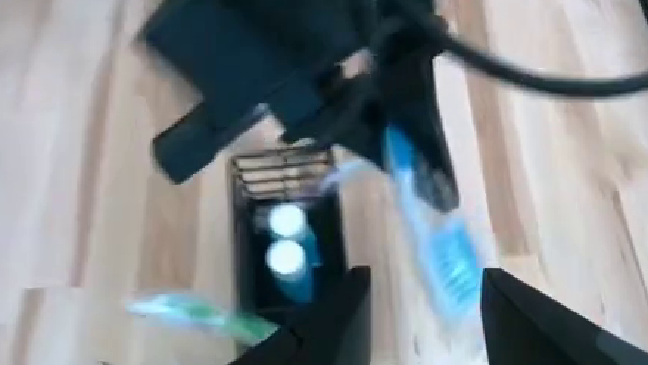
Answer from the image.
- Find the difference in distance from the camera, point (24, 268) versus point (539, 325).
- roughly 35.0 centimeters
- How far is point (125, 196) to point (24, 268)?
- roughly 9.6 centimeters
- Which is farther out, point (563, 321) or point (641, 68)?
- point (641, 68)
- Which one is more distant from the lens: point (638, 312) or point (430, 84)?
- point (638, 312)
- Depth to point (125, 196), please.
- roughly 44.6 centimeters
